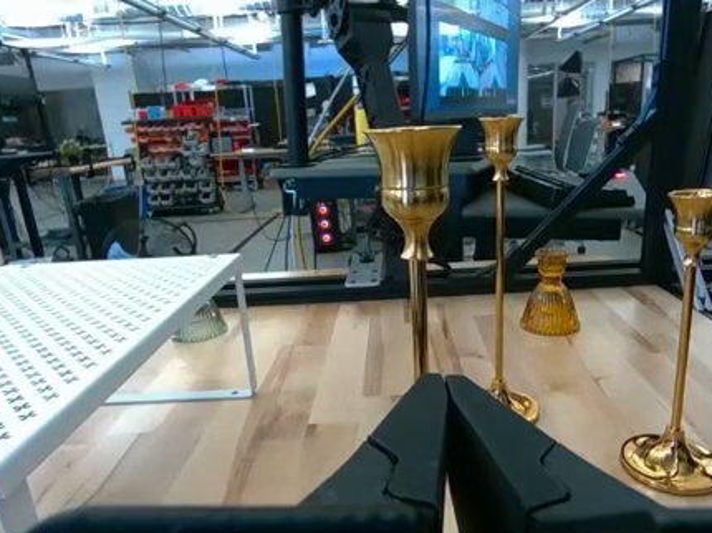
Q1. Distance from the end of the fingers to the tall brass holder seen at column 668, row 462, please. Measure in centimetres.
A1. 34cm

